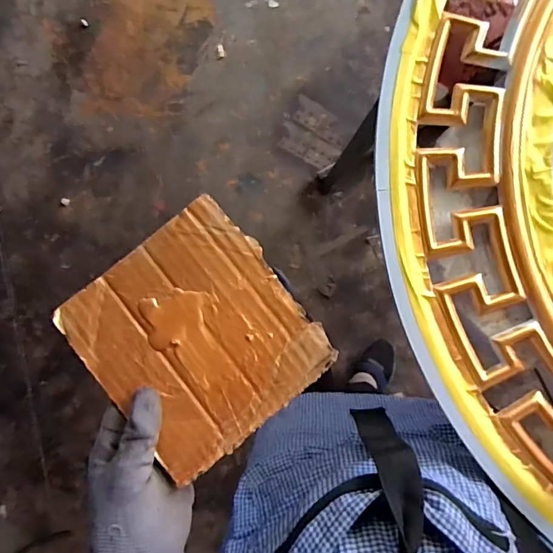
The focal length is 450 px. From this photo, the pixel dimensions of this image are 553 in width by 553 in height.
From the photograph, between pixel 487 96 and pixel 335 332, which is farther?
pixel 335 332

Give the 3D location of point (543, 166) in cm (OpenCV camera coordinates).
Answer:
(22.1, -9.1, 37.1)

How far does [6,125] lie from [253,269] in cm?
173.9

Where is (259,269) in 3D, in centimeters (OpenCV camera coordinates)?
(-1.3, -0.5, 33.7)

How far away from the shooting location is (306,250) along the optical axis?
1.259m

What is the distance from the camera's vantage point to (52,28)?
1.686 meters

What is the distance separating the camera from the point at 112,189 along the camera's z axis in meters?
1.476

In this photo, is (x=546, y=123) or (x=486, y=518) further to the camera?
(x=546, y=123)

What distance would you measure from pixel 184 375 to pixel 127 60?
151.3 cm

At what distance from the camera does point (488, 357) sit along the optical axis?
37.8cm

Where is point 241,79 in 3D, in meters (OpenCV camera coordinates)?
(-0.109, -0.609, 1.386)

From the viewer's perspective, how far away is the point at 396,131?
386mm

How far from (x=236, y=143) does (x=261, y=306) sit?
116.3cm

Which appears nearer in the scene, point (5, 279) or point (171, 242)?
point (171, 242)

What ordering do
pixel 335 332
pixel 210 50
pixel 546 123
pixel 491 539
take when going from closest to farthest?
pixel 491 539 → pixel 546 123 → pixel 335 332 → pixel 210 50

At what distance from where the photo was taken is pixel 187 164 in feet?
4.668

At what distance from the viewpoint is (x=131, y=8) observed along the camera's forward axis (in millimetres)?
1558

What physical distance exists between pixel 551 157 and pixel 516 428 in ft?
0.740

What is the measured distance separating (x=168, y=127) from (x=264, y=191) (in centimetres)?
39.1

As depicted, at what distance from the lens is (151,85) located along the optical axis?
1471 millimetres

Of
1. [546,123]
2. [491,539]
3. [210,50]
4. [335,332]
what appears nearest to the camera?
[491,539]

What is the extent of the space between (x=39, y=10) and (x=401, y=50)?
186.8cm

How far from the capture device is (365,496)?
317 mm
